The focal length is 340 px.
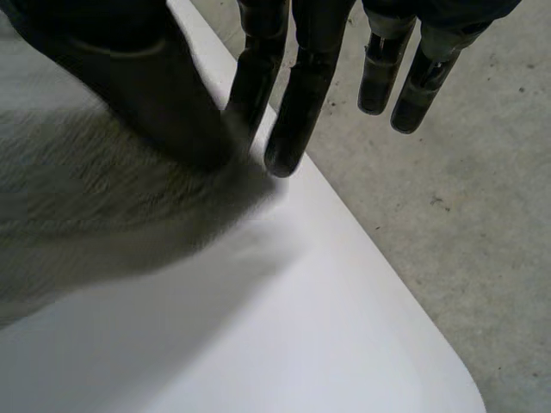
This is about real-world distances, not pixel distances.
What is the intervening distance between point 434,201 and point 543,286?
166 millimetres

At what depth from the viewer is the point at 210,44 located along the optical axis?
51.6 centimetres

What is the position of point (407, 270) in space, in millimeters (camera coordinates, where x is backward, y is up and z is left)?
(-493, -98, -197)

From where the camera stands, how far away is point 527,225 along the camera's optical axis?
1.396 ft

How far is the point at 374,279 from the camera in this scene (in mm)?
429

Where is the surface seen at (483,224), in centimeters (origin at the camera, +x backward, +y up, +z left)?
(-44.6, -2.8, -27.9)

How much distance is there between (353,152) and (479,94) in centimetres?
17.5

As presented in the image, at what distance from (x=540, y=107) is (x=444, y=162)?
0.120m

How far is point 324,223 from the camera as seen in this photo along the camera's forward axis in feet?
1.389

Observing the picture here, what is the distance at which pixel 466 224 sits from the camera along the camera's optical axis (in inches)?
17.88

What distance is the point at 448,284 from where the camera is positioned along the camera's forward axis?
47.2cm

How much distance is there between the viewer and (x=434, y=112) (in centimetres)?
45.3

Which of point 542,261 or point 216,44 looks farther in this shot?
point 216,44

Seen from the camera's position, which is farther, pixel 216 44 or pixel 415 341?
pixel 216 44

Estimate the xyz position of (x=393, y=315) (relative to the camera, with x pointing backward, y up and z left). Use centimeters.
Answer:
(-40.8, -13.5, -14.6)

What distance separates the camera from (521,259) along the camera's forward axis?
1.419 feet

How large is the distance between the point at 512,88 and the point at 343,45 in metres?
0.225

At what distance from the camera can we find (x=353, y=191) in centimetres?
51.2

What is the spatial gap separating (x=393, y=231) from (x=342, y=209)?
8.2 centimetres

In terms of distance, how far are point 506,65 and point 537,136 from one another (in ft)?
0.311
